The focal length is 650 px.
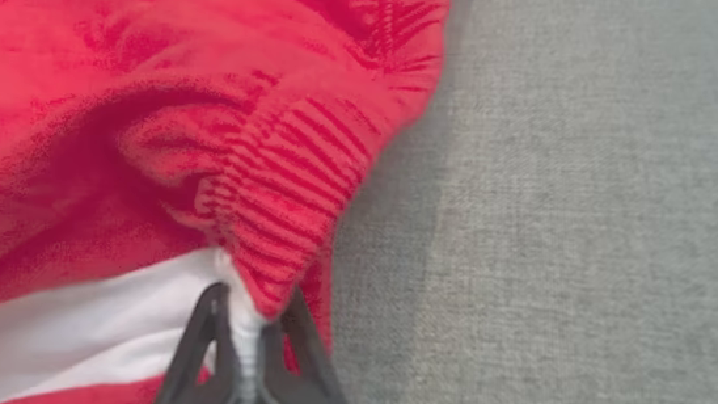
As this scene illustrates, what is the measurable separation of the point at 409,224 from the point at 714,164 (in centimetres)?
6.2

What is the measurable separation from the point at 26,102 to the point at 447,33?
11.9 cm

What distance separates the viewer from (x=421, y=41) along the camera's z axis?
0.523 feet

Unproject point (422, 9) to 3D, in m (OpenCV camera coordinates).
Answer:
(0.014, -0.046, 0.162)

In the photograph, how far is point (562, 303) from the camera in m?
0.13

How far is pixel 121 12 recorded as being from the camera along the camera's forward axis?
0.18m

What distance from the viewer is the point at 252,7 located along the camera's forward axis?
0.17 metres

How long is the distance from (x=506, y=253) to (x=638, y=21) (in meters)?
0.08

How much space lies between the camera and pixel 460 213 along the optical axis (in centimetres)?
14.4

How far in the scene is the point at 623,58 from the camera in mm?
170

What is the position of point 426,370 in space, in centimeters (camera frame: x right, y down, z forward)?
(1.2, 3.1, 12.2)

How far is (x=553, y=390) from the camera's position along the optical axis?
11.8 cm

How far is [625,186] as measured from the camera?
14.4 cm

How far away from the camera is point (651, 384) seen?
0.12 m

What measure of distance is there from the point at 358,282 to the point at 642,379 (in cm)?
5.3

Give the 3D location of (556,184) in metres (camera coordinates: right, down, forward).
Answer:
(0.041, -0.003, 0.146)

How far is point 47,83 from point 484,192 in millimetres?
126

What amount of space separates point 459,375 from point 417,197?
0.140 feet
